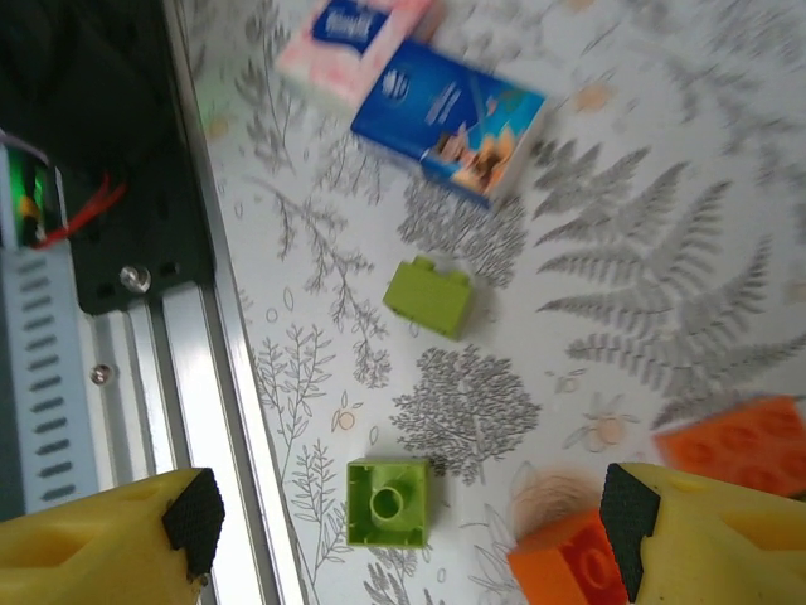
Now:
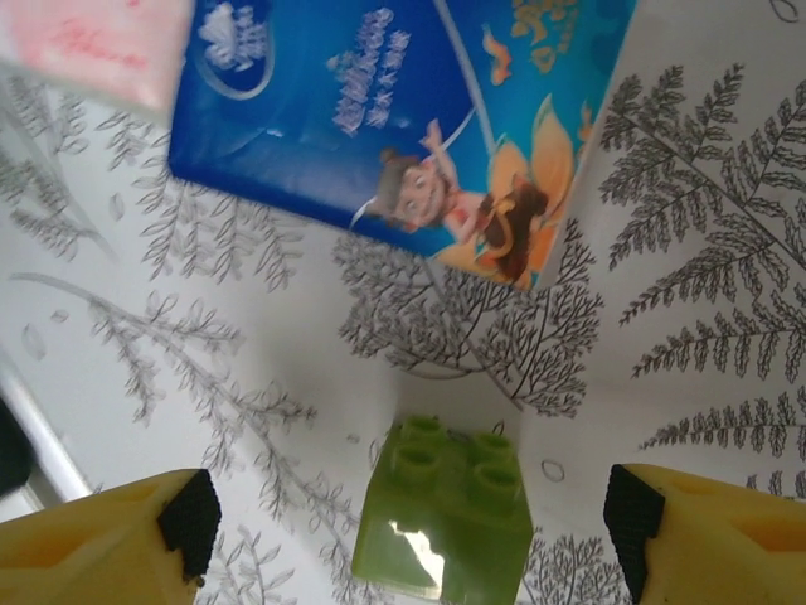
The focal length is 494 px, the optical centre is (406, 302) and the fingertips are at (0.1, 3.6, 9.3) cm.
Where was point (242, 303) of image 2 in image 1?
[352, 207]
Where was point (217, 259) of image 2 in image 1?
[347, 185]
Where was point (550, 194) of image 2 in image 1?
[503, 156]
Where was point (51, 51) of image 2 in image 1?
[320, 78]
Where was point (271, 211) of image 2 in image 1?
[380, 166]
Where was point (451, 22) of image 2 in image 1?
[478, 91]
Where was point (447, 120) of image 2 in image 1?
[469, 123]
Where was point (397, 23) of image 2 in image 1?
[457, 87]
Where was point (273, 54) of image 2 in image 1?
[407, 91]
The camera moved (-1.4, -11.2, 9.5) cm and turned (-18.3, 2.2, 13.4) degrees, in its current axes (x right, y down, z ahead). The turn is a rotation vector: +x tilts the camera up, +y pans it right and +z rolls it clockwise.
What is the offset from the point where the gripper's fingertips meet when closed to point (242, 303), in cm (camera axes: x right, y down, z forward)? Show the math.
In image 1: (352, 207)
Lens distortion: small
With the camera's turn undone = (352, 207) rotated by (18.3, -2.2, -13.4) degrees = (282, 47)
Parallax in y = 47 - 303 = -256 px
Pixels from centre = 47 - 302 = -255 px
Depth = (focal length * move down - pixels from centre * move ahead) / parallax = (494 * (-11.2) - (-255) * 9.5) / (-256) = (-5532.8 - (-2422.5)) / (-256) = -3110.3 / (-256) = 12.1 cm
Right of the camera = (x - centre x) * depth / focal length = (242 - 406) * 12.1 / 494 = -4.0 cm
Down from the camera = (y - centre y) * depth / focal length = (303 - 302) * 12.1 / 494 = 0.0 cm
From the fingertips = (right, down, depth) - fingertips = (-4.0, 0.0, 12.1) - (0.1, 3.6, 9.3) = (-4.1, -3.6, 2.8) cm
If I closed now, would that point be between the fingertips? no
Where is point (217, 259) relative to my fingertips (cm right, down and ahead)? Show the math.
In image 1: (347, 185)
Lens distortion: small
With the camera's turn undone = (347, 185) rotated by (18.3, -2.2, -13.4) degrees = (269, 21)
Parallax in y = 21 - 259 = -238 px
Pixels from centre = 21 - 302 = -281 px
Depth = (focal length * move down - pixels from centre * move ahead) / parallax = (494 * (-11.2) - (-281) * 9.5) / (-238) = (-5532.8 - (-2669.5)) / (-238) = -2863.3 / (-238) = 12.0 cm
Right of the camera = (x - centre x) * depth / focal length = (217 - 406) * 12.0 / 494 = -4.6 cm
Down from the camera = (y - centre y) * depth / focal length = (259 - 302) * 12.0 / 494 = -1.0 cm
From the fingertips = (right, down, depth) - fingertips = (-4.6, -1.0, 12.0) - (0.1, 3.6, 9.3) = (-4.7, -4.6, 2.7) cm
If I closed now, would that point be between the fingertips? no
